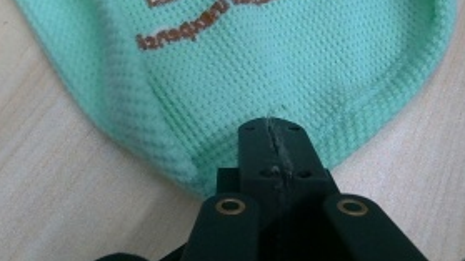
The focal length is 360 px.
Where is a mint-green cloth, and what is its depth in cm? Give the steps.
Position in the image: (210, 29)
Opposite edges: (52, 61), (437, 61)
Size in pixels = 437 - 52 = 385 px
True size ~ 13.3 cm
Depth = focal length * true size / size in pixels = 360 * 13.3 / 385 = 12.4 cm
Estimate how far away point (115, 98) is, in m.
0.101
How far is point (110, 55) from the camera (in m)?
0.107
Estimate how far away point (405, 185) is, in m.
0.121
